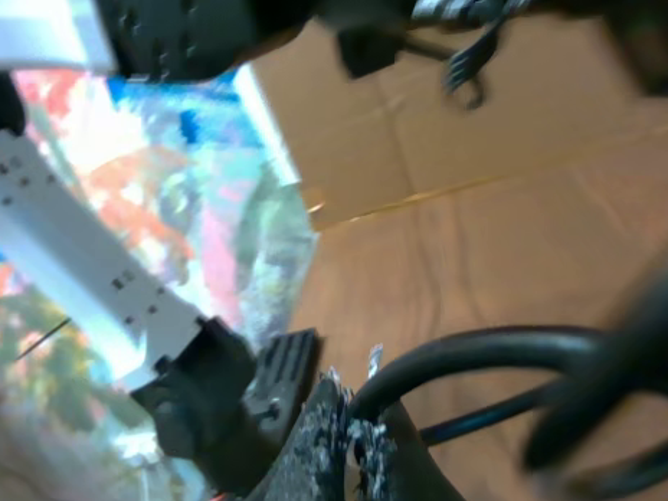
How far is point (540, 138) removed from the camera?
0.779m

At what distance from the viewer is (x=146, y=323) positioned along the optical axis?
0.333 m

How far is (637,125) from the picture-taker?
74.6 cm

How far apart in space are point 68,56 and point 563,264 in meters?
0.531

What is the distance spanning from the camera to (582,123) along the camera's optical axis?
2.481 feet

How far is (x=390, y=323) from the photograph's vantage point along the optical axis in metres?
0.572

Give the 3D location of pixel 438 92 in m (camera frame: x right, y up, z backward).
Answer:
(0.175, 0.263, -0.774)

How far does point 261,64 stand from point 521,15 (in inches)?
29.59

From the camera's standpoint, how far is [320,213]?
914 mm

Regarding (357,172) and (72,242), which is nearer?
(72,242)

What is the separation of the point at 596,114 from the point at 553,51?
12.8 cm

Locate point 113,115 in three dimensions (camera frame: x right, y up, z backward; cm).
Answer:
(-41.9, 25.6, -89.1)

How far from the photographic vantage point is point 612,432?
348 millimetres

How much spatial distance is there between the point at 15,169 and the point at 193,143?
61.2 cm

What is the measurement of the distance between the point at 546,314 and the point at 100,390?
119.1cm

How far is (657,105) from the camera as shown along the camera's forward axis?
0.730 m

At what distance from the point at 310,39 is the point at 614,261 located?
22.12 inches

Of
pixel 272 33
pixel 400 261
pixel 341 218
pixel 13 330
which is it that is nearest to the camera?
pixel 272 33

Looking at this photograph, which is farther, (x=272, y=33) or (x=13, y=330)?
(x=13, y=330)

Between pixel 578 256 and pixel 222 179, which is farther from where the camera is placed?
pixel 222 179

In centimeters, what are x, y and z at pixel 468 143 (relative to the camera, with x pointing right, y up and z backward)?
(23.4, 18.6, -80.3)

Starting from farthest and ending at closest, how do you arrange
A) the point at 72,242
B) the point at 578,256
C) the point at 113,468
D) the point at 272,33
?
1. the point at 113,468
2. the point at 578,256
3. the point at 72,242
4. the point at 272,33

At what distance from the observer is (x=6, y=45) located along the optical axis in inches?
7.96
